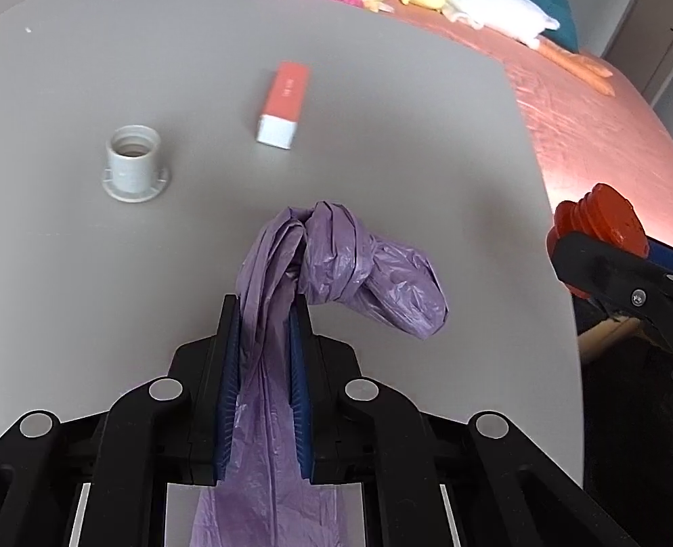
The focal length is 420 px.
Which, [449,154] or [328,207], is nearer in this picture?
[328,207]

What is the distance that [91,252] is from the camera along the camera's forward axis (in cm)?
15.5

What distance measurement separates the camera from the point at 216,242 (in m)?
0.178

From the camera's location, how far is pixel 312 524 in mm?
95

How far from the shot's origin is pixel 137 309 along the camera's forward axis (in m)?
0.150

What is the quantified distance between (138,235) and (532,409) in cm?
20.1

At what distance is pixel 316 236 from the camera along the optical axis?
0.121 meters

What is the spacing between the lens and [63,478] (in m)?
0.059

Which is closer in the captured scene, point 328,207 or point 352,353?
point 352,353

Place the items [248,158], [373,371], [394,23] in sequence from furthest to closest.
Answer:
[394,23], [248,158], [373,371]

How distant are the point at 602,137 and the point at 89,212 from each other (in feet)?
4.673

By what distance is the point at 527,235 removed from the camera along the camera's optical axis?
0.814 feet

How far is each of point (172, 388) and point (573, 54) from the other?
1942 mm

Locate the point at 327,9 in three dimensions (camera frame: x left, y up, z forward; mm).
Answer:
(1, 259, 357)

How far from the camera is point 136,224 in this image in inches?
6.69

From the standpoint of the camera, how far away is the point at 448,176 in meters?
0.255

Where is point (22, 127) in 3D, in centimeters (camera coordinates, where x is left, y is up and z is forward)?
(17.5, 7.9, 17.6)

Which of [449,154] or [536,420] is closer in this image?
[536,420]

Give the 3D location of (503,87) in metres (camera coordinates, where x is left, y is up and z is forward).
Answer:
(-0.174, 0.177, 0.367)

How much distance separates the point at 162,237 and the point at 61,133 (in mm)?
96

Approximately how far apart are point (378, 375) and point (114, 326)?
10.6cm

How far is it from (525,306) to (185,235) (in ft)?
0.586

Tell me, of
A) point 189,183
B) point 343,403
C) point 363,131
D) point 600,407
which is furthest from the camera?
point 600,407
